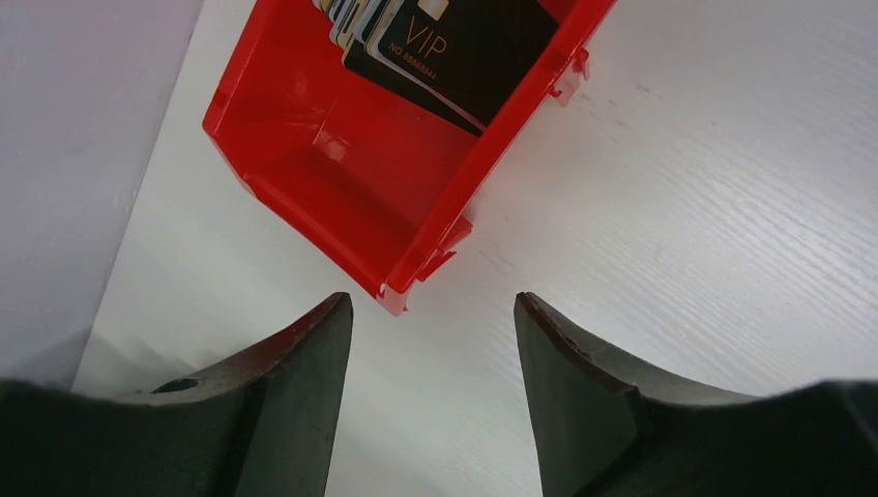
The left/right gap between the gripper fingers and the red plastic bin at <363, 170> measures 4.3 cm to the left.
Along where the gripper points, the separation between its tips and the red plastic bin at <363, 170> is 12.7 cm.
